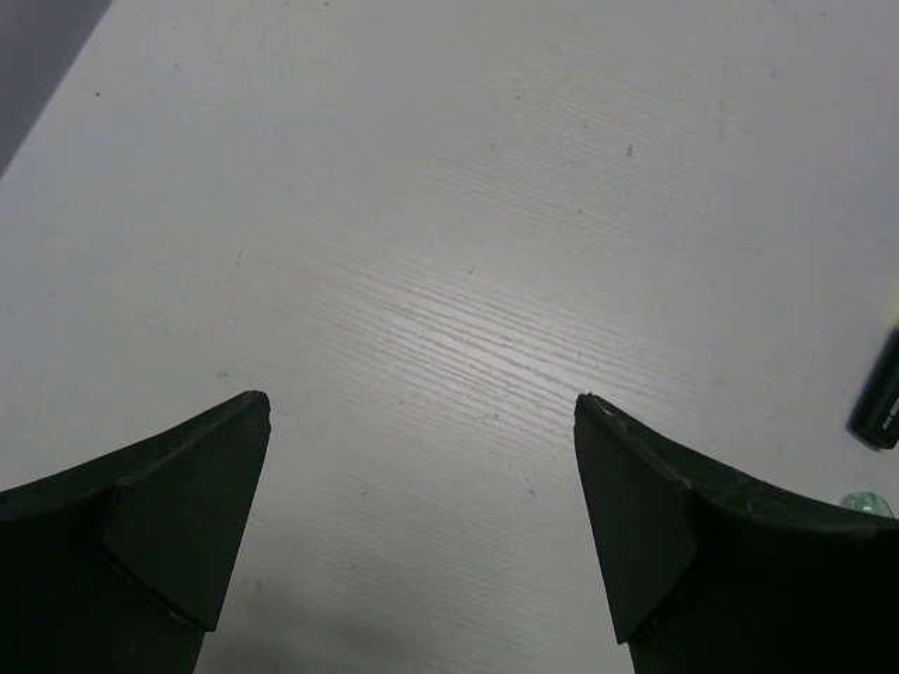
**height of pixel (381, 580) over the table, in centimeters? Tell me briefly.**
It's 0.0 cm up.

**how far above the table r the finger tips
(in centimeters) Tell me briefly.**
The tips are 14.1 cm up.

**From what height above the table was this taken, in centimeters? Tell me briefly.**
It's 29.0 cm up.

